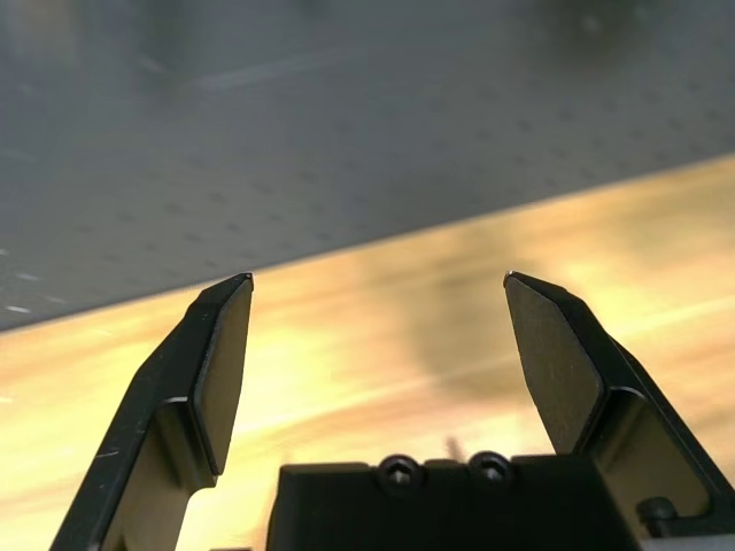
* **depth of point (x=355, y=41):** 0.18 meters.
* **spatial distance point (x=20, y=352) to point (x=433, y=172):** 0.27 meters.
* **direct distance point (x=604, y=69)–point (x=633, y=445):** 0.18 meters.
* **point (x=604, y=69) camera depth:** 0.20 meters.
